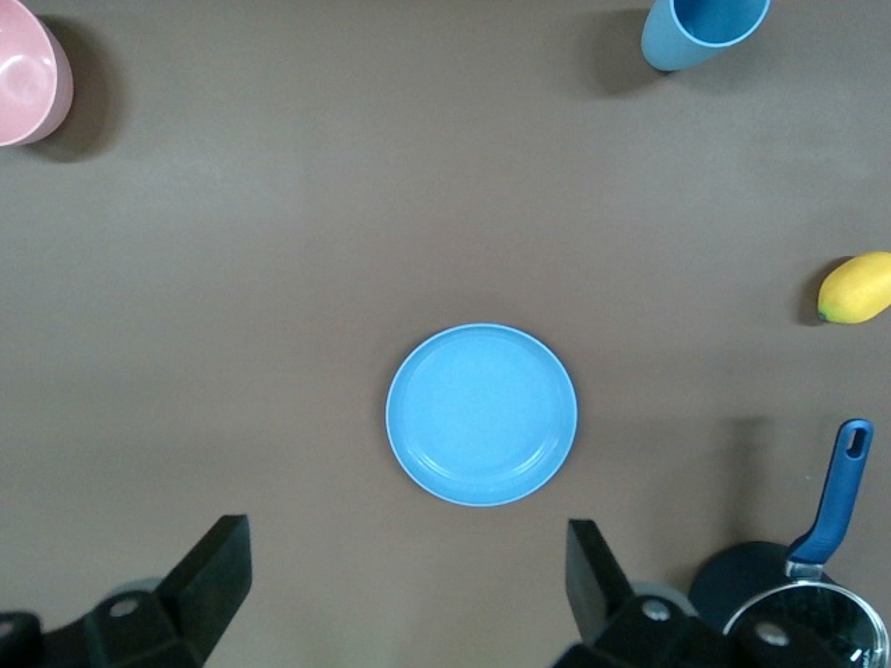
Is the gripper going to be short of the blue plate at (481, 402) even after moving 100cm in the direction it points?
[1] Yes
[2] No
[2] No
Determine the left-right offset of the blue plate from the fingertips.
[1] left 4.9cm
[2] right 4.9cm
[2] right 4.9cm
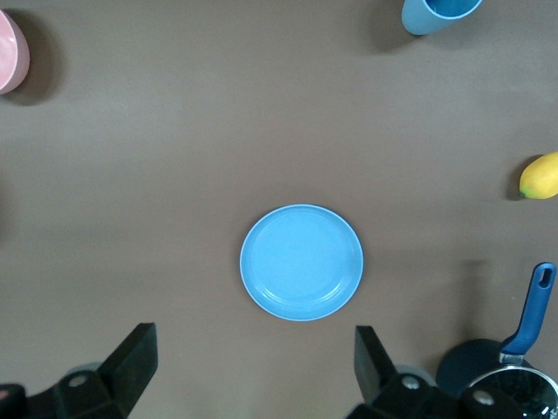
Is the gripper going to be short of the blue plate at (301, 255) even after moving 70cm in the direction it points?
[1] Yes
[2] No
[2] No
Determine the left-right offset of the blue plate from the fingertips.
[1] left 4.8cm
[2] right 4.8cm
[2] right 4.8cm
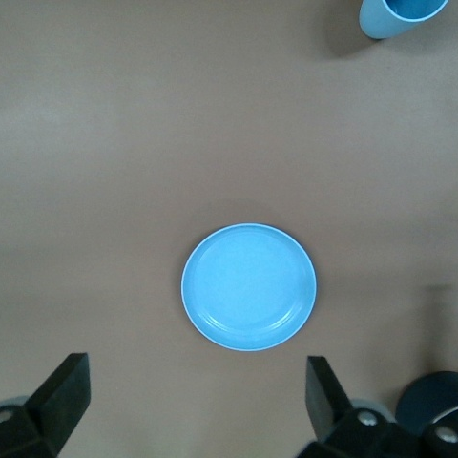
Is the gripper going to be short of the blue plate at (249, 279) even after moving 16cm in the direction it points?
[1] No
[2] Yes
[2] Yes
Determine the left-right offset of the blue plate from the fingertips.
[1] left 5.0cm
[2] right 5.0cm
[2] right 5.0cm
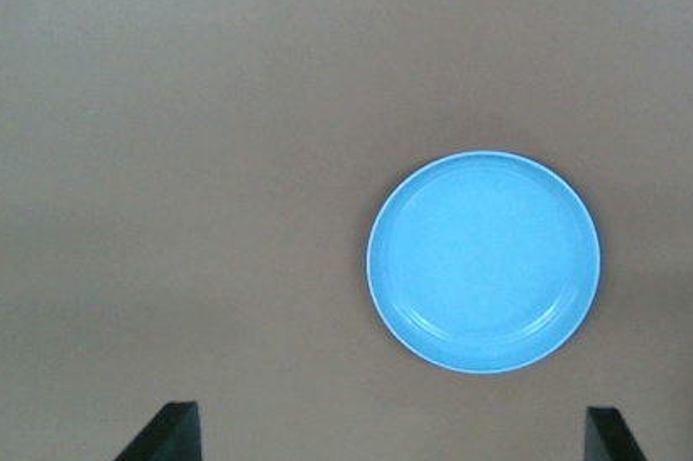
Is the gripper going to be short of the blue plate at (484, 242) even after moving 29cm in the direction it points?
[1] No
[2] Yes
[2] Yes
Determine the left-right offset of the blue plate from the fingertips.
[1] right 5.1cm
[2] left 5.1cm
[1] right 5.1cm
